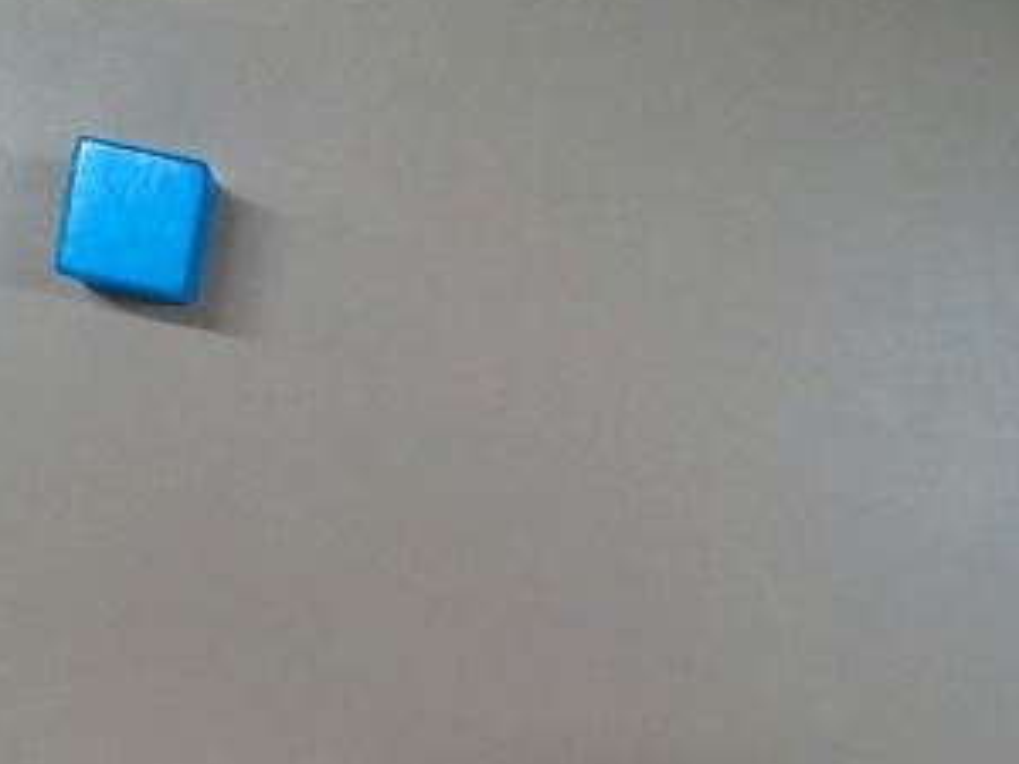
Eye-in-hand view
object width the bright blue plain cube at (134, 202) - 2.1 in
